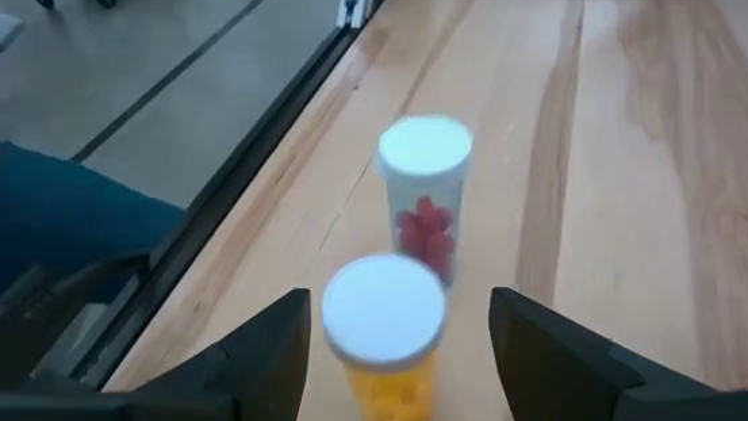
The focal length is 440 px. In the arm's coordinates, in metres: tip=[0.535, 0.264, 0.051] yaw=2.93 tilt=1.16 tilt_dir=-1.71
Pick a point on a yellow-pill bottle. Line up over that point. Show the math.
Yellow-pill bottle: pixel (383, 347)
Spot straight below the gripper: (390, 301)
Offset right in the image ≈ -0.002 m
Offset up in the image ≈ -0.021 m
Image right, in the arm's axes = (cos(yaw), sin(yaw)) = (cos(2.93), sin(2.93)) = (-0.978, 0.210)
Image up, in the arm's axes = (-sin(yaw), cos(yaw)) = (-0.210, -0.978)
Move = offset right · image right + offset up · image up = -0.002 · (-0.978, 0.210) + (-0.021) · (-0.210, -0.978) = (0.006, 0.020) m
New position = tip + move = (0.535, 0.264) + (0.006, 0.020) = (0.541, 0.284) m
Distance to move = √(0.006² + 0.020²) = 0.021 m
Lined up before the move (within 0.02 m)? 0.021 ≥ 0.02, so no
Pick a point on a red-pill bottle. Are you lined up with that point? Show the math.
Red-pill bottle: pixel (425, 196)
Spot straight below the gripper: (390, 301)
Offset right in the image ≈ 0.013 m
Offset up in the image ≈ 0.027 m
Image right, in the arm's axes = (cos(yaw), sin(yaw)) = (cos(2.93), sin(2.93)) = (-0.978, 0.210)
Image up, in the arm's axes = (-sin(yaw), cos(yaw)) = (-0.210, -0.978)
Move = offset right · image right + offset up · image up = 0.013 · (-0.978, 0.210) + 0.027 · (-0.210, -0.978) = (-0.018, -0.024) m
New position = tip + move = (0.535, 0.264) + (-0.018, -0.024) = (0.517, 0.240) m
Distance to move = √((-0.018)² + (-0.024)²) = 0.030 m
Lined up (within 0.02 m)? 0.030 ≥ 0.02, so no
